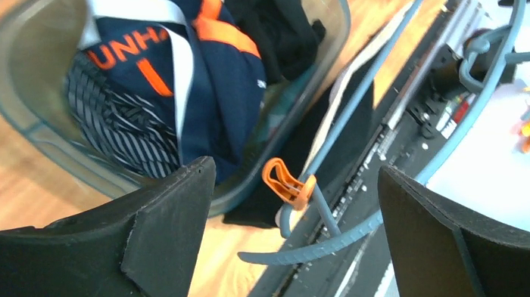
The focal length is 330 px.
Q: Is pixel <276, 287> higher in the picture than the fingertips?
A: No.
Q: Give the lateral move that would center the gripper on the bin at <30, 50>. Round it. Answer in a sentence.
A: It's 0.23 meters to the left.
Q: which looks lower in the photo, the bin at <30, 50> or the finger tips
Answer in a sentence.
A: In the photo, the finger tips appear lower than the bin at <30, 50>.
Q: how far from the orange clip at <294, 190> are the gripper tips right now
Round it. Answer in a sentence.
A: I estimate 0.07 meters.
